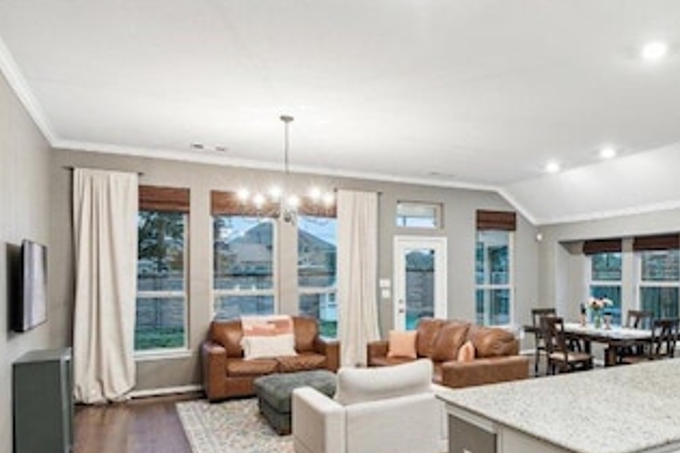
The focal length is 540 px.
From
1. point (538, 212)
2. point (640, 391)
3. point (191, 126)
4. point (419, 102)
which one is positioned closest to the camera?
point (640, 391)

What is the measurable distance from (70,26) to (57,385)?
264 cm

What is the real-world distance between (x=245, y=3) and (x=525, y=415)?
8.40 feet

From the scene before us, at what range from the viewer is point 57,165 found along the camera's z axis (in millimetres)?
6922

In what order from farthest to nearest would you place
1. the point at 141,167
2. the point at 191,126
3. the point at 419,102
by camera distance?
the point at 141,167 > the point at 191,126 > the point at 419,102

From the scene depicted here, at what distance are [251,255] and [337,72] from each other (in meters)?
3.99

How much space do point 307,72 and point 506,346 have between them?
3.30m

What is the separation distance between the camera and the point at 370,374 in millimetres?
3706

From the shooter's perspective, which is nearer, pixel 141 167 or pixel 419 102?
pixel 419 102

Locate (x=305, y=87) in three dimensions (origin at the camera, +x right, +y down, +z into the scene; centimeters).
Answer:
(-20, -106, 452)

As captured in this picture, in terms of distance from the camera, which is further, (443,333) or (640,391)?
(443,333)

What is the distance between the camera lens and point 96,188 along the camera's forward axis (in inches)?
273

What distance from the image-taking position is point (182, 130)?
6.12 m

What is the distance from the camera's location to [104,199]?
22.8ft

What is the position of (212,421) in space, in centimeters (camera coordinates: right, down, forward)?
(-118, 195, 563)

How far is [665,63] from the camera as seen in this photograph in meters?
3.50

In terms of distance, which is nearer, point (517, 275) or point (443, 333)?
point (443, 333)

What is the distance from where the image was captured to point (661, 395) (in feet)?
7.39

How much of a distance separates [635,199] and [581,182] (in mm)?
815

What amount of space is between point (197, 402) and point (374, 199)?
3.53 metres

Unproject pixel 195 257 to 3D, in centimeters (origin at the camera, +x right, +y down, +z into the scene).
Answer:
(-167, 43, 735)

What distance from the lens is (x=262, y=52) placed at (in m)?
3.88

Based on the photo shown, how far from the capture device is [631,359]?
20.4 ft
